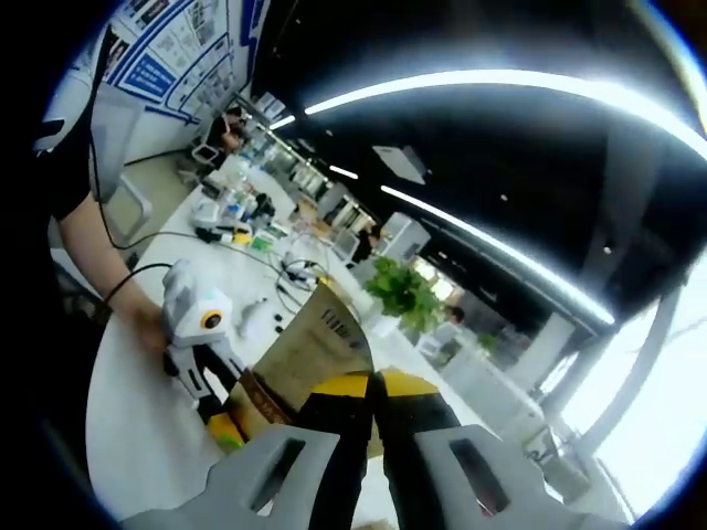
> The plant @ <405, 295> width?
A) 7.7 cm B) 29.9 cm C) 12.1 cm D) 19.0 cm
D)
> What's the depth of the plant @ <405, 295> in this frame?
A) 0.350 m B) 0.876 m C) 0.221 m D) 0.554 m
B)
